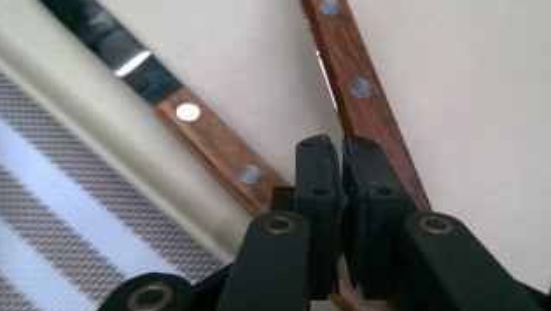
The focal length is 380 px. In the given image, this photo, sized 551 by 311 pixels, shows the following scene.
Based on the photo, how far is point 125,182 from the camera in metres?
0.129

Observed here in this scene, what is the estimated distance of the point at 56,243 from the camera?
124mm

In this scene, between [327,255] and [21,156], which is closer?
[327,255]

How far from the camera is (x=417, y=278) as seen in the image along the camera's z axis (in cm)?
6.3

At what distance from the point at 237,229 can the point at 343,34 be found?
6.6cm

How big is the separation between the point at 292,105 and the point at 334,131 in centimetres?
1.7

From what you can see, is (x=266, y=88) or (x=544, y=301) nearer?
(x=544, y=301)

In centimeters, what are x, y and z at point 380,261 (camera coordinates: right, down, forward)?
(2.2, 2.2, 7.7)

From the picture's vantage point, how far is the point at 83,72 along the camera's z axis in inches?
5.50

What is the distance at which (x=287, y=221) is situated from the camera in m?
0.073

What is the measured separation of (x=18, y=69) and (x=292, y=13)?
0.314ft

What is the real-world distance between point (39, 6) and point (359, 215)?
14.3cm

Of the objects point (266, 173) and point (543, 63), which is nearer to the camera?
point (266, 173)

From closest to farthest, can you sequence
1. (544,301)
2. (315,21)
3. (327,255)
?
1. (544,301)
2. (327,255)
3. (315,21)

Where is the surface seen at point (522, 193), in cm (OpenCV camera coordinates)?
(8.3, 1.3, 12.0)

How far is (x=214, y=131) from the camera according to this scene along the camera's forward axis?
11.8 centimetres

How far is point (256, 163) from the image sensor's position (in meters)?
0.114

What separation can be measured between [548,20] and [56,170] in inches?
7.40

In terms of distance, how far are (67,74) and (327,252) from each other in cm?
11.4

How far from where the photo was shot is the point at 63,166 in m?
0.132

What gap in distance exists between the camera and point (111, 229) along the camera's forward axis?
12.4cm

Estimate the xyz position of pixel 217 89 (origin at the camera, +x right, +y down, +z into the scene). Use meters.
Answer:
(-0.020, -0.023, 0.135)

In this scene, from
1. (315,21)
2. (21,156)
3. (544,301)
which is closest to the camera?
(544,301)
